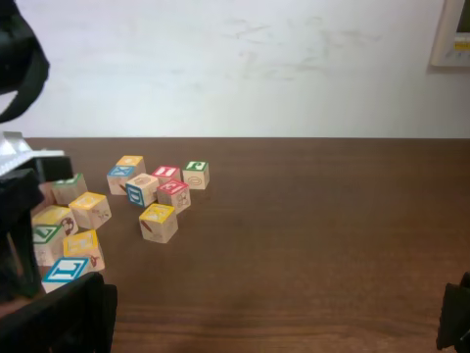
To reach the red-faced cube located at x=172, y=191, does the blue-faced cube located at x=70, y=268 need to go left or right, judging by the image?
right

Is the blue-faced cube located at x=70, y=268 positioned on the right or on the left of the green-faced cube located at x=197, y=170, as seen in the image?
left

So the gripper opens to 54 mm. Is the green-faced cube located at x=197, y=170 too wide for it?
no

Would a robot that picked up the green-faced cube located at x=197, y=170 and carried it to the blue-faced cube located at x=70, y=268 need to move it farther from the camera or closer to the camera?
closer

